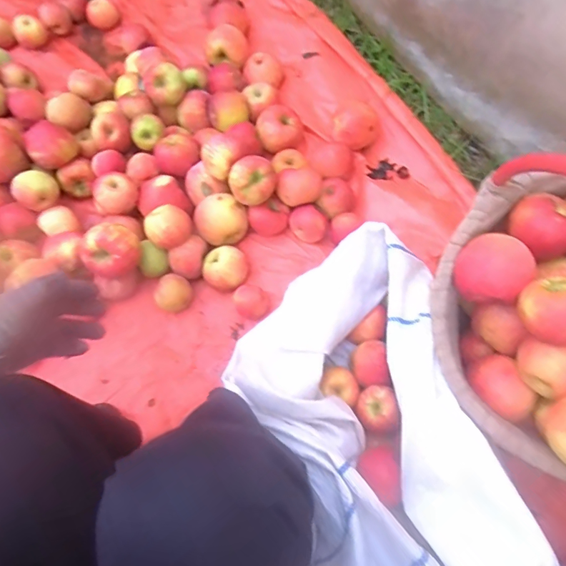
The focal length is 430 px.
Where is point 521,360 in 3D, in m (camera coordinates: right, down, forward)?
(0.270, 0.088, 0.489)

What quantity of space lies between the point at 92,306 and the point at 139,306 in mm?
283

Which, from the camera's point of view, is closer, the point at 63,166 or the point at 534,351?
the point at 534,351

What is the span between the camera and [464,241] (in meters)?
0.52

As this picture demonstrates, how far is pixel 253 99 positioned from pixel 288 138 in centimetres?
10.3

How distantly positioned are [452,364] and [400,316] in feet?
0.35

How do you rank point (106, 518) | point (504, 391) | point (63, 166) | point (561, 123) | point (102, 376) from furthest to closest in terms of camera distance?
point (63, 166)
point (102, 376)
point (561, 123)
point (504, 391)
point (106, 518)

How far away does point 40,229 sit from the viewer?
774 mm

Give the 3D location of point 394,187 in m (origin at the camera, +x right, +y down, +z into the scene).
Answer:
(0.196, -0.168, 0.763)

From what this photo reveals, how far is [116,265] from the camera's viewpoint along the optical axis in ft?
2.24

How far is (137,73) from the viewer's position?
2.722 feet

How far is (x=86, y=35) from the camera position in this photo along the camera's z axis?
0.97m

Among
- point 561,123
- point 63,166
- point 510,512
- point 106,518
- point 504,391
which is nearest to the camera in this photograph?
point 106,518

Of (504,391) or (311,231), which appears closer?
(504,391)

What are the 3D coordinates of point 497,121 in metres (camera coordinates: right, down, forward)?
(0.343, -0.258, 0.689)

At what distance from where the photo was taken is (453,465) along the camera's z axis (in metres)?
0.47

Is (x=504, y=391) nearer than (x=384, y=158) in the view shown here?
Yes

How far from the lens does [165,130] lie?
80.3 cm

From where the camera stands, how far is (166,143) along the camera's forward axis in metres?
0.77

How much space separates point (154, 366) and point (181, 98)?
1.612ft

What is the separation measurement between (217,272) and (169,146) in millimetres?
243

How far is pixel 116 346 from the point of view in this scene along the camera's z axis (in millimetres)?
730

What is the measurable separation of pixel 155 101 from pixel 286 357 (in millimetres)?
562
